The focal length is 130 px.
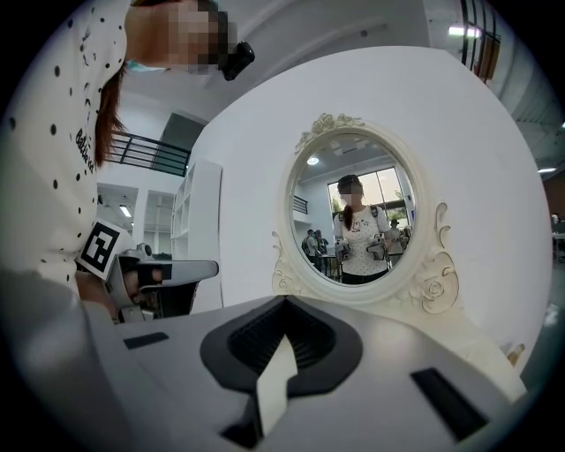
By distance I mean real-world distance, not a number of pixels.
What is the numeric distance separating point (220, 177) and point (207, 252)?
694 mm

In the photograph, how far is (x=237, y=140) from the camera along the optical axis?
102.3 centimetres

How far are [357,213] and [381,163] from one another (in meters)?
0.193

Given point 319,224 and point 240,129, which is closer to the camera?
point 319,224

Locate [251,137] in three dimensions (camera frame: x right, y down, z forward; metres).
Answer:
(-0.256, -0.683, 0.870)

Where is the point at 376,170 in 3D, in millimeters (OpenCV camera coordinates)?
(309, -196, 383)

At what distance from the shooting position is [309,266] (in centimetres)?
49.5

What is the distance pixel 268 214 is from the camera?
674mm

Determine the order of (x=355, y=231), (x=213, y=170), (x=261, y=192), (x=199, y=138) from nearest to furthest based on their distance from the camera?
1. (x=355, y=231)
2. (x=261, y=192)
3. (x=213, y=170)
4. (x=199, y=138)

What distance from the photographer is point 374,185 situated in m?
0.388

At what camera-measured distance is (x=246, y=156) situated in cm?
87.1

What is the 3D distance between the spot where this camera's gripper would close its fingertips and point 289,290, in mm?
451

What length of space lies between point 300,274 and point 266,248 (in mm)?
259

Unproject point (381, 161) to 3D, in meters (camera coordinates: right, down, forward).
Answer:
(0.326, -0.226, 0.368)

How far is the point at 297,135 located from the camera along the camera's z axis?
1.889 ft

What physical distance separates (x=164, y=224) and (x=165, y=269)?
408.0 centimetres

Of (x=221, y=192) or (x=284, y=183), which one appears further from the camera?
(x=221, y=192)

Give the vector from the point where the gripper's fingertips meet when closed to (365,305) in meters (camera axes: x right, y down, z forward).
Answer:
(0.252, 0.182, 0.237)

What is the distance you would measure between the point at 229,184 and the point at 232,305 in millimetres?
938

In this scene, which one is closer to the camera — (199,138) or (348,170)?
(348,170)

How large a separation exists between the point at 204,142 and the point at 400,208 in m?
2.791

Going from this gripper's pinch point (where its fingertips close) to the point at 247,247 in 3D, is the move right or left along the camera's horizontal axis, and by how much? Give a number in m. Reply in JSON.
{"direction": "left", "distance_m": 0.221}

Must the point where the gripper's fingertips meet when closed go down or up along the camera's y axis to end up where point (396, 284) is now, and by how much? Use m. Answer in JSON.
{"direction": "down", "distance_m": 0.106}

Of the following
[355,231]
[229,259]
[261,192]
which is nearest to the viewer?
[355,231]

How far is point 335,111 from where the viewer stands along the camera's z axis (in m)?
0.448

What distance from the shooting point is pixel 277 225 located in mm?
565

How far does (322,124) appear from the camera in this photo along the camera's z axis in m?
0.443
